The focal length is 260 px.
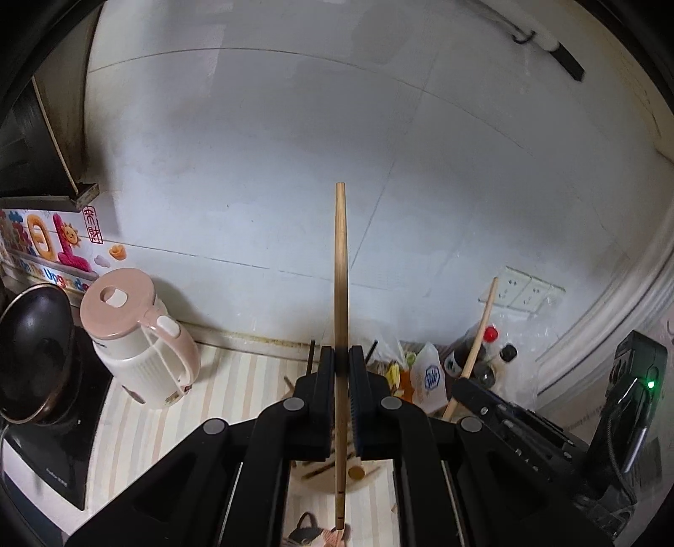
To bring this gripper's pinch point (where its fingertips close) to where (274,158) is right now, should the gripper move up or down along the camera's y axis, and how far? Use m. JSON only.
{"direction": "up", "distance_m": 0.181}

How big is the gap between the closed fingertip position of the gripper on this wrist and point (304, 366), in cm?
43.1

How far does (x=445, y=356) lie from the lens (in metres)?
0.55

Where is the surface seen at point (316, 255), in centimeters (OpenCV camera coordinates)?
(-3.2, -4.3, 36.6)

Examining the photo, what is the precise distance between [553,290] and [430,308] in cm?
31.1

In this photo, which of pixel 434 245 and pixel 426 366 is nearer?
pixel 434 245

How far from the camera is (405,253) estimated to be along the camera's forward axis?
0.37 metres

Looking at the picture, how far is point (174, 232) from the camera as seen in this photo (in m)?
0.32

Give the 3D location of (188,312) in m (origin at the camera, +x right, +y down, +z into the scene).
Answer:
(-0.297, 0.052, 0.445)

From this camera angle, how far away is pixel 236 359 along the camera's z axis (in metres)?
0.49

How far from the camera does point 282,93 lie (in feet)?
0.69

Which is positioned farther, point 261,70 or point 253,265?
point 253,265

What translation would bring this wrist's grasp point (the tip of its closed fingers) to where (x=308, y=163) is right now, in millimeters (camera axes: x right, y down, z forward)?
(-35, -175, 140)

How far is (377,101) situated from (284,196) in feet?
0.52

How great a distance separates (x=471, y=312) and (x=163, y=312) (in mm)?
531

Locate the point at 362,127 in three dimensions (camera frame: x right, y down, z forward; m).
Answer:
(0.025, -0.172, 0.242)

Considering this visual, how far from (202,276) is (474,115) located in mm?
453

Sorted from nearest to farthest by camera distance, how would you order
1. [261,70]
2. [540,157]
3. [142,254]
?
[261,70], [540,157], [142,254]

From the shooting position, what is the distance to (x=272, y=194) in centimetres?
29.5

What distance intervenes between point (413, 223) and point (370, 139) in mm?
130

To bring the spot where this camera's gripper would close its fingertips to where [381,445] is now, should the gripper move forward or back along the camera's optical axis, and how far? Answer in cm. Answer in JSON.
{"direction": "back", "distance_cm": 6.8}

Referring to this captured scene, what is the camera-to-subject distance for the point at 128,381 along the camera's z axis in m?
0.28

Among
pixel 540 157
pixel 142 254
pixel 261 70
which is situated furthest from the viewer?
pixel 142 254

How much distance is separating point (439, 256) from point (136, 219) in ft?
1.55

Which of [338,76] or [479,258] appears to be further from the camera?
[479,258]

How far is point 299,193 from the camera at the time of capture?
0.30m

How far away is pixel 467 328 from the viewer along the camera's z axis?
51.2 centimetres
